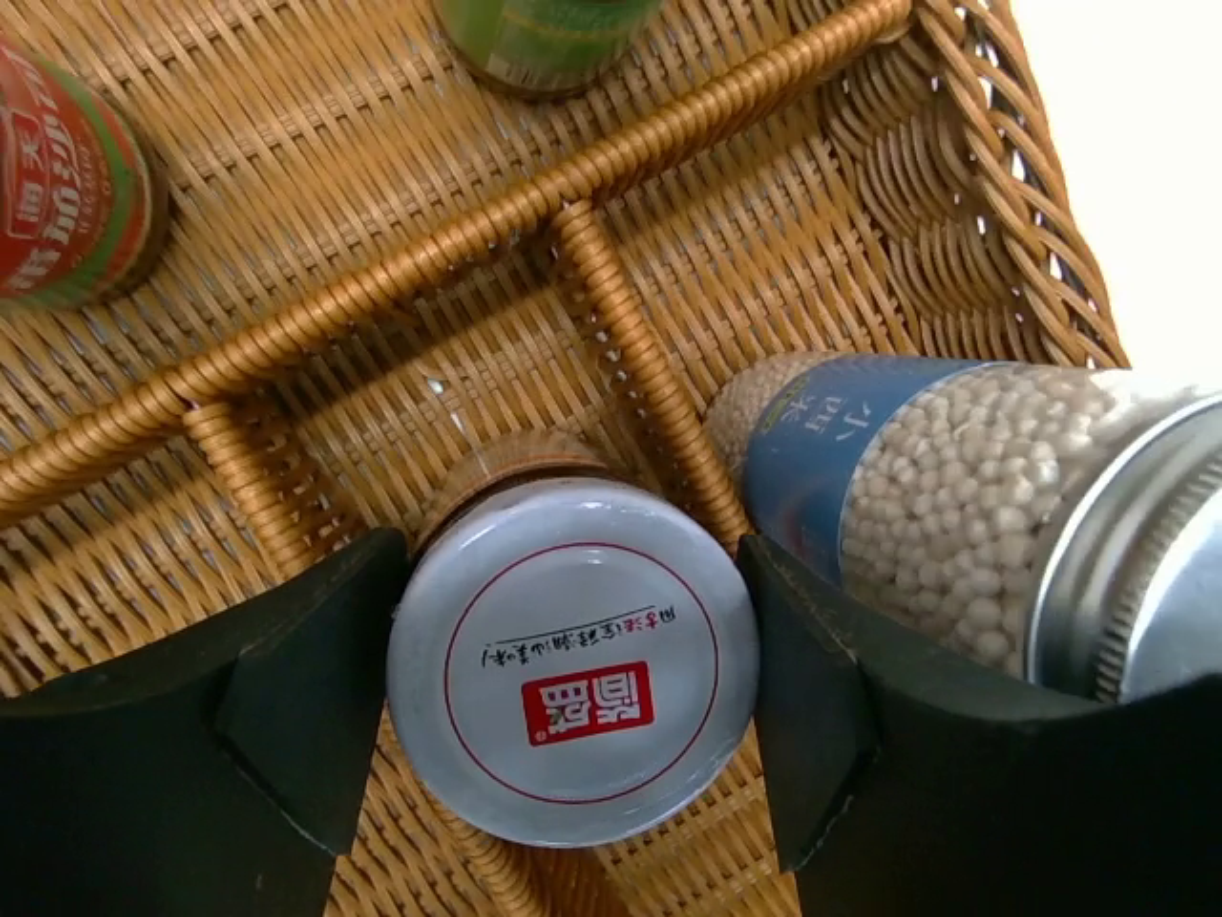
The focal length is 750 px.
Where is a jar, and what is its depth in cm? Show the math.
Pixel: (575, 654)
Edge pixels: (456, 813), (665, 505)
Size in pixels = √((665 - 456)² + (813 - 505)²) = 372 px
Physical size ≈ 5.9 cm
Distance from the camera = focal length · physical size / size in pixels = 750 · 5.9 / 372 = 11.9 cm
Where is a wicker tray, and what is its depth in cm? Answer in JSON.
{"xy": [846, 190], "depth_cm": 21.4}
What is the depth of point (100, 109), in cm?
14.7
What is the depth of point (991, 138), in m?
0.16
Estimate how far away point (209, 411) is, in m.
0.14
